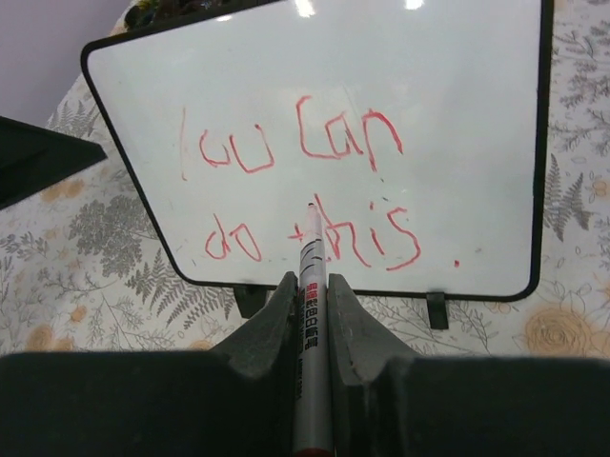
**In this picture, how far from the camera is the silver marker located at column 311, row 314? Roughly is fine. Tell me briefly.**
Looks like 0.12 m.

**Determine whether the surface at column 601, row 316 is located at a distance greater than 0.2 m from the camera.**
Yes

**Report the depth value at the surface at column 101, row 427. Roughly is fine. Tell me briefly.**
0.03 m, roughly.

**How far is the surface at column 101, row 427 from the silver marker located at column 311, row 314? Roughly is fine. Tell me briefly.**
I'd say 0.09 m.

